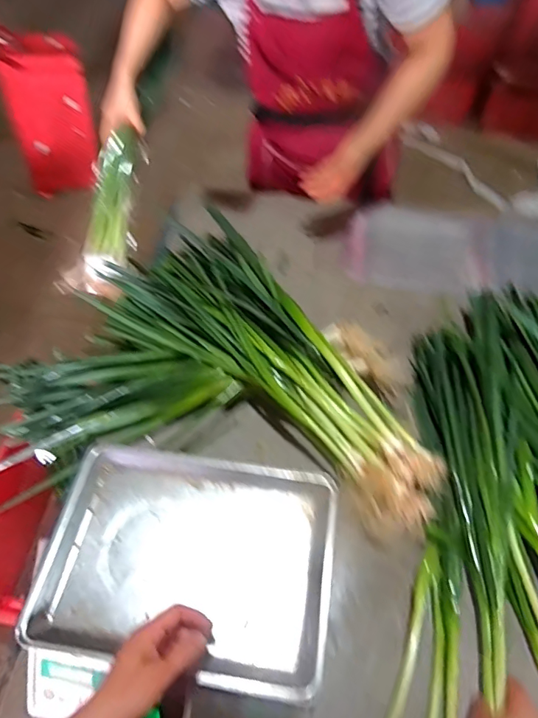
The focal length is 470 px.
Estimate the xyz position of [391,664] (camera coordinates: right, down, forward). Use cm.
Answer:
(16.0, 39.8, 61.0)

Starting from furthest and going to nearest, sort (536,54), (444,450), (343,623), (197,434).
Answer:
(536,54), (197,434), (444,450), (343,623)

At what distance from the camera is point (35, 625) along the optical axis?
526 millimetres

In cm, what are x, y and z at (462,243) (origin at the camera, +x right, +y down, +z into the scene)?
(41.7, -24.9, 101.2)

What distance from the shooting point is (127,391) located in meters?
0.786

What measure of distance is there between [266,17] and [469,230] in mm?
589

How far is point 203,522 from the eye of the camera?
0.609 metres

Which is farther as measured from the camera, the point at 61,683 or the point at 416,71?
the point at 416,71

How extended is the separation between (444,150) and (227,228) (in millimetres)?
2085

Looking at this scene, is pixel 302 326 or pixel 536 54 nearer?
pixel 302 326

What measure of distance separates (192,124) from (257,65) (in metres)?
1.914

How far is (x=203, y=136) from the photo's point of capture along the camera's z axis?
2674mm

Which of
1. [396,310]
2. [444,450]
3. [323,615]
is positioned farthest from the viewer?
[396,310]

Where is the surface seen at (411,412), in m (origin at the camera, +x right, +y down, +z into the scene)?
(0.241, 0.090, 0.794)

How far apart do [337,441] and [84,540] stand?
0.374 meters

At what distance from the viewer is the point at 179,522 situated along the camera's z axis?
0.608 metres

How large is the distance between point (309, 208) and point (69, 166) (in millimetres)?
1734

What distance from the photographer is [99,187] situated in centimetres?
106.0

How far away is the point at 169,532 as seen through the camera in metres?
0.601

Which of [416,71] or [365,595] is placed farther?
[416,71]

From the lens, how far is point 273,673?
51.1cm

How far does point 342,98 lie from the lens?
0.954 meters

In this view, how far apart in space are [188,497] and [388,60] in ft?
3.103
